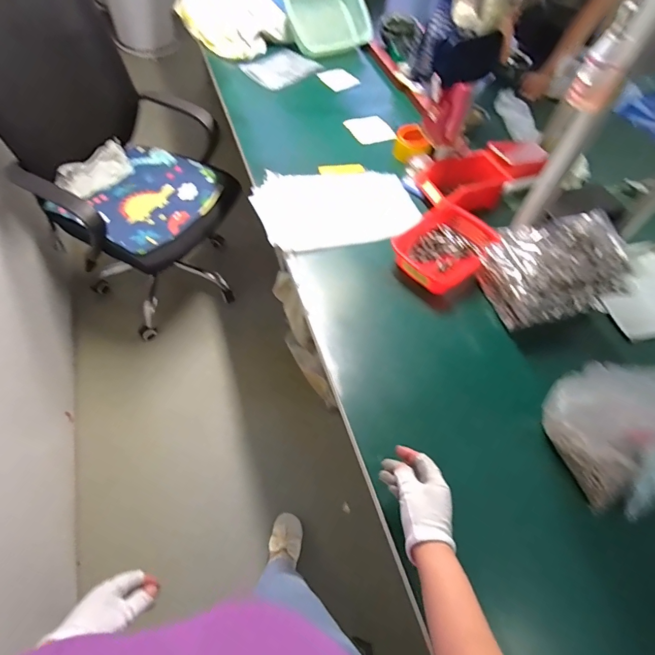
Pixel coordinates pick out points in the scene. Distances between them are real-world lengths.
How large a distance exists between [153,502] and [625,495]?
3.377 feet

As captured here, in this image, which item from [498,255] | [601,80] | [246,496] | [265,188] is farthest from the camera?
[246,496]

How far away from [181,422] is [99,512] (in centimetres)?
29.6

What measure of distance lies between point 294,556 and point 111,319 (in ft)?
3.573

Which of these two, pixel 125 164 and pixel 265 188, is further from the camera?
pixel 125 164

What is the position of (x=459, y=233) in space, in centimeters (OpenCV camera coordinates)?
(29.0, -20.8, 87.6)

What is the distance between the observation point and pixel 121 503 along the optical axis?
3.444 ft

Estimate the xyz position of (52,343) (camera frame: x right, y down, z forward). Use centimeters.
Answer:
(-83.2, 4.8, 120.2)

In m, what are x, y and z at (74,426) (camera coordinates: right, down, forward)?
(-0.798, 0.312, 1.256)

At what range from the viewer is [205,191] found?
1326 mm

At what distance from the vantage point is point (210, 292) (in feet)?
5.334

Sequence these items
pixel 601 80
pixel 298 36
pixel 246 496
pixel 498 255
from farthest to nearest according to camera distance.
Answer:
1. pixel 298 36
2. pixel 246 496
3. pixel 498 255
4. pixel 601 80

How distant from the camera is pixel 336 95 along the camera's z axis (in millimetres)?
1214

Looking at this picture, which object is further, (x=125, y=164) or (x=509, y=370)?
(x=125, y=164)

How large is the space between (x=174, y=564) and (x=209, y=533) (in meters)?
0.103

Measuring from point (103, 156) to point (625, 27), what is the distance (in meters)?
1.385

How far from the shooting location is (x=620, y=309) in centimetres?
79.3

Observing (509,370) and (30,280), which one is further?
(30,280)

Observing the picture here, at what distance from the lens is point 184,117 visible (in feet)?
5.475

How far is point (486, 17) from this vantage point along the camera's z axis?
2.314 feet

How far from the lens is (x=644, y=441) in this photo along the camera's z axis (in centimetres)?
53.3

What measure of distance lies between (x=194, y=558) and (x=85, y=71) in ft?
4.637

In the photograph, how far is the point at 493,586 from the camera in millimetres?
762
